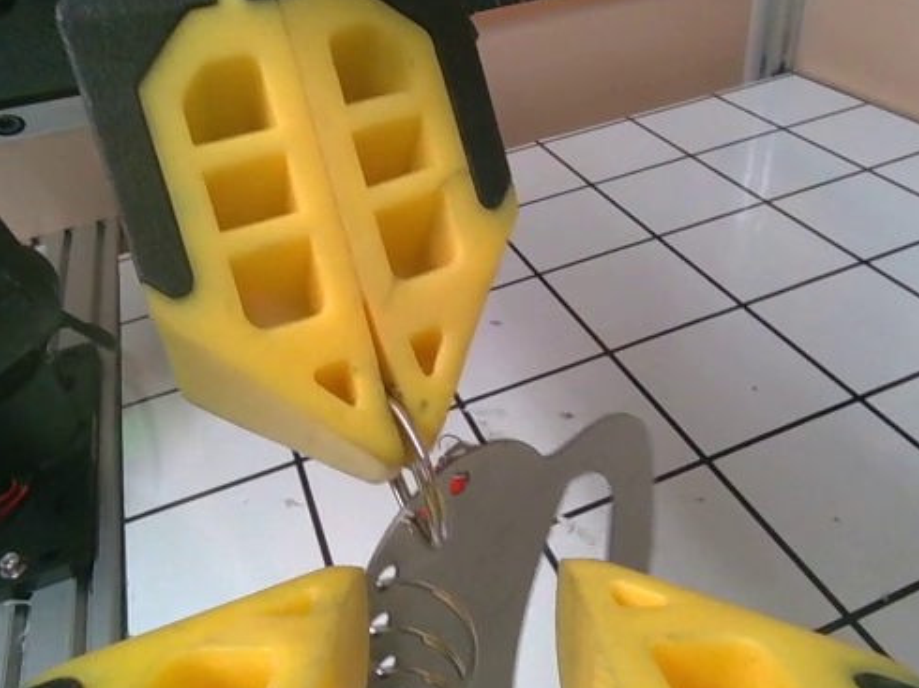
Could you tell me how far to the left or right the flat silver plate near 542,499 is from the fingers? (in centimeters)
Right: 1.4 cm.

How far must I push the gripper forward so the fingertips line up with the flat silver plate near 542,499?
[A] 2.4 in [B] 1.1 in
B

